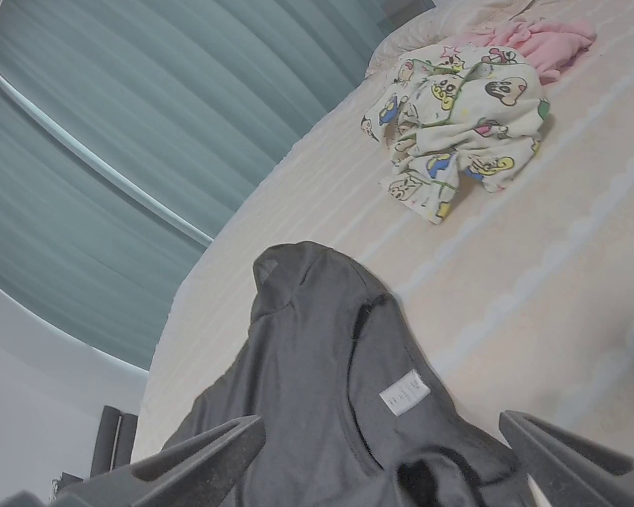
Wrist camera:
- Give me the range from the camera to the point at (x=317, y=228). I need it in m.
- Around 0.430 metres.
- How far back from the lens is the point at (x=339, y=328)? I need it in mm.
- Around 244 millimetres.
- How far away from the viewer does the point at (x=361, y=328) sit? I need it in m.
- Around 0.222 metres.
